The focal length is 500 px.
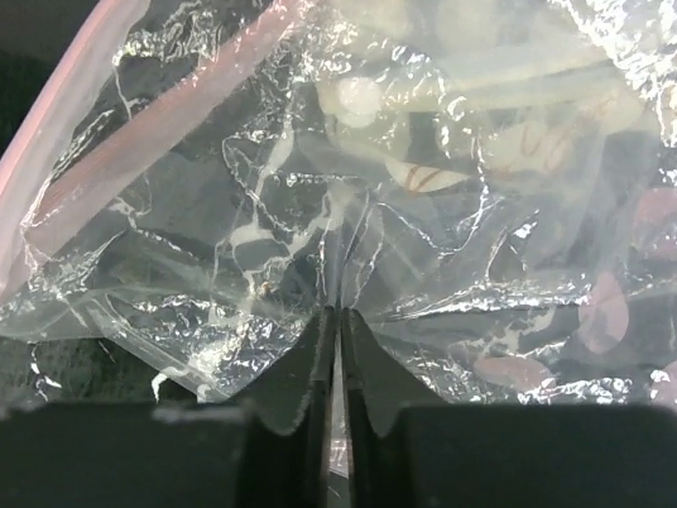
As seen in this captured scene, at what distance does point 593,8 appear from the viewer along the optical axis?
0.646 feet

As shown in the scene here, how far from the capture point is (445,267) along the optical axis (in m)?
0.20

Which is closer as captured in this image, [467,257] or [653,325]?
[467,257]

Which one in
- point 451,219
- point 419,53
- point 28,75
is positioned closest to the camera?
point 28,75

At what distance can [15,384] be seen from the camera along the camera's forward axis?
0.519 ft

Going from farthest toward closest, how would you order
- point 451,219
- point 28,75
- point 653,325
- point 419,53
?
point 653,325, point 451,219, point 419,53, point 28,75

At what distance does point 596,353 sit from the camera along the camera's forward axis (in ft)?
0.74

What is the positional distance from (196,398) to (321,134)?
0.336 ft

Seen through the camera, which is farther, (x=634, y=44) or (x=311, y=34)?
(x=634, y=44)

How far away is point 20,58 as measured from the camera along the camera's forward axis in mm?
150

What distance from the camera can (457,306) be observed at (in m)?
0.21

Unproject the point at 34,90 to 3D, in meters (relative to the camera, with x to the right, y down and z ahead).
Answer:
(-0.094, -0.051, 0.152)

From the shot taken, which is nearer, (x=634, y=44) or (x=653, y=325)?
(x=634, y=44)

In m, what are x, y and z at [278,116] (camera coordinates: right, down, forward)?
(-0.021, -0.047, 0.170)

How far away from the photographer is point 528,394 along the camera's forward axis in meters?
0.22

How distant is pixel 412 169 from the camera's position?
18.2 cm

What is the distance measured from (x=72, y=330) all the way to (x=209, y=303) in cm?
4.4

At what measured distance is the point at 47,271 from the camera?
15.2cm

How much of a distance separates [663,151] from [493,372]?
12.1cm

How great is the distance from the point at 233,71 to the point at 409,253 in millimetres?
90

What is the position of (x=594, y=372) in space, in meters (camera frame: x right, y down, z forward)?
(0.118, 0.054, 0.225)

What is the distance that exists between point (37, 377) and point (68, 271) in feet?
0.12

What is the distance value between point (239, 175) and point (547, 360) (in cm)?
15.7
